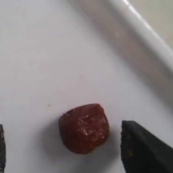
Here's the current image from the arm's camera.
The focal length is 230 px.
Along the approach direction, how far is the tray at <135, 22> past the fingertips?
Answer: approximately 1.7 centimeters
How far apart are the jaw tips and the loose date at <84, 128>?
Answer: approximately 1.5 centimeters
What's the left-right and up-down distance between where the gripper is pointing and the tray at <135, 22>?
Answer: right 3.6 centimeters, then up 5.7 centimeters
